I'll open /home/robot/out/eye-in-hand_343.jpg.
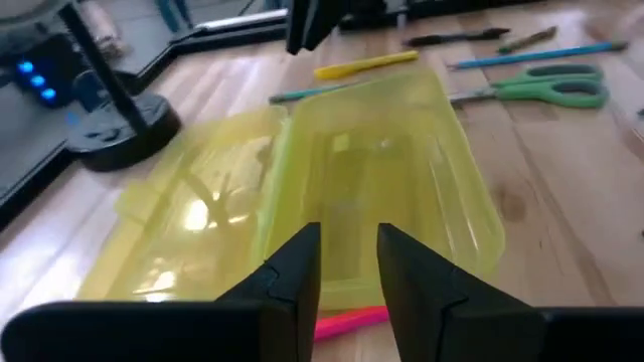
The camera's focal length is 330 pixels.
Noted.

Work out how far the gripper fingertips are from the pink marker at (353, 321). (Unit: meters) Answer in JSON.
{"answer_m": 0.107}
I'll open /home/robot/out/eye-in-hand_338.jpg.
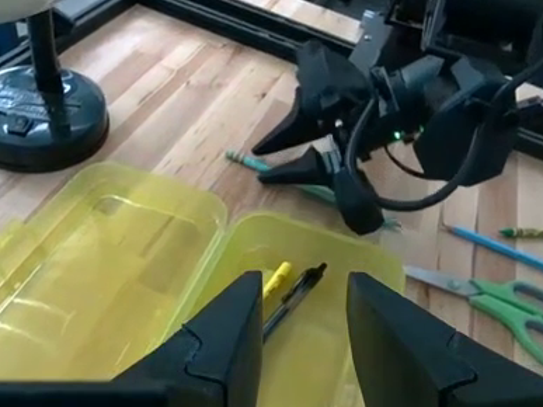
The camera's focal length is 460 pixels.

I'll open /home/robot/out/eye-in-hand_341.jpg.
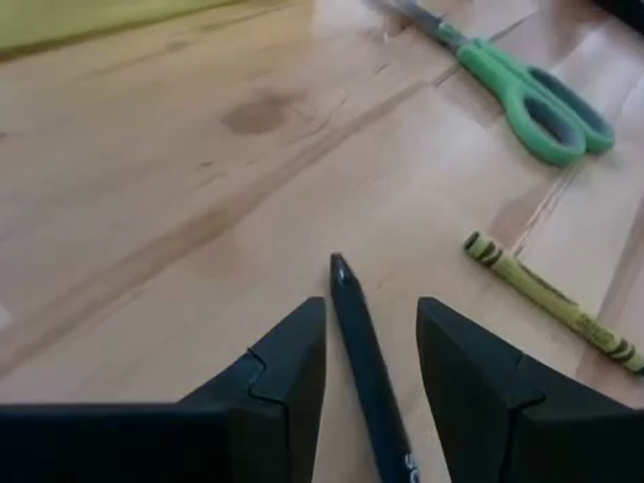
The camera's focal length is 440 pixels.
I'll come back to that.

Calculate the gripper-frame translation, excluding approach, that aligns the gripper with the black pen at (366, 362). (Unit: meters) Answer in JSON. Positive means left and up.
{"left_m": 0.001, "up_m": -0.023}
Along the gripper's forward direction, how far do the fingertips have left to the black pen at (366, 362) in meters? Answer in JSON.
{"answer_m": 0.015}
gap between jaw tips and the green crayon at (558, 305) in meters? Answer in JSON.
{"answer_m": 0.101}
